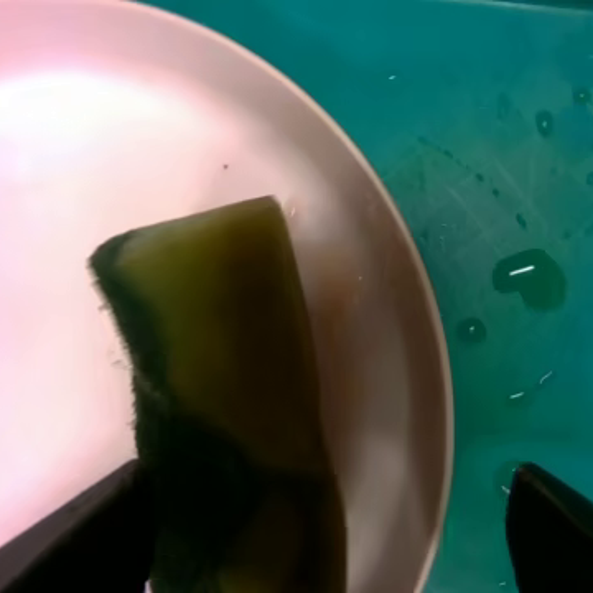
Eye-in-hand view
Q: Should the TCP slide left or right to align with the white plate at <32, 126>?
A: Confirmed: left.
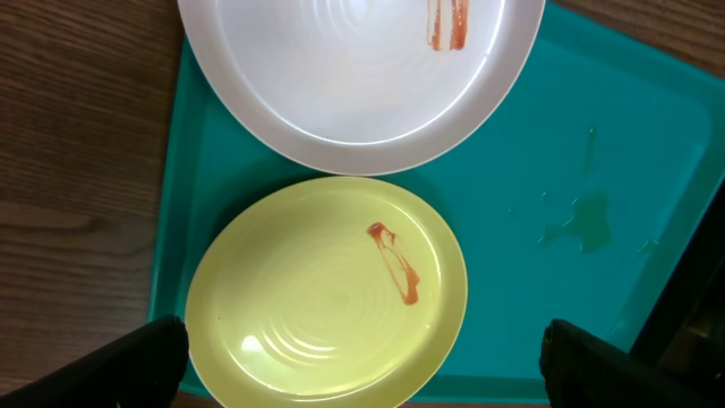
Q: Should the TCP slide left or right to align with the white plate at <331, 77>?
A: Confirmed: left.
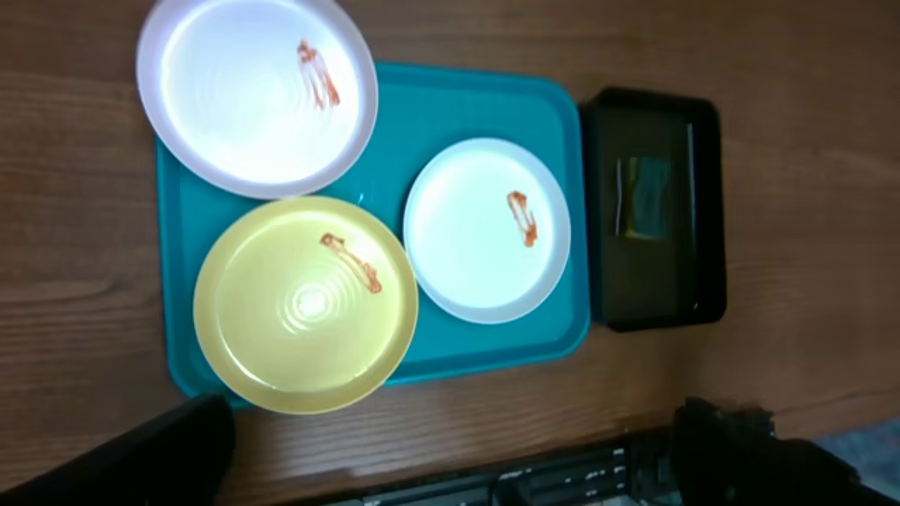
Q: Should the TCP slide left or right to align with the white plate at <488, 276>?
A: Confirmed: right.
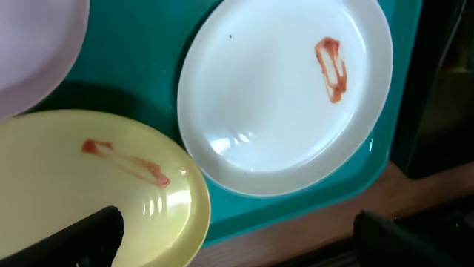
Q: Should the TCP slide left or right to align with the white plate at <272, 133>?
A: Confirmed: right.
